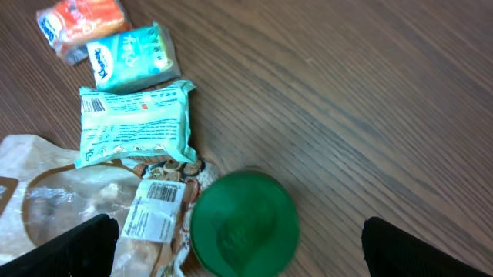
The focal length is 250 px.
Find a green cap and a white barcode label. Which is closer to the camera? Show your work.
Green cap: pixel (245, 223), depth ≈ 14.7 cm
White barcode label: pixel (152, 212), depth ≈ 20.1 cm
Depths: 14.7 < 20.1
Answer: green cap
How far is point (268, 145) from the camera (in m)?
0.23
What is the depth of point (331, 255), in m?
0.22
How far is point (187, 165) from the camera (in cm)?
22.7
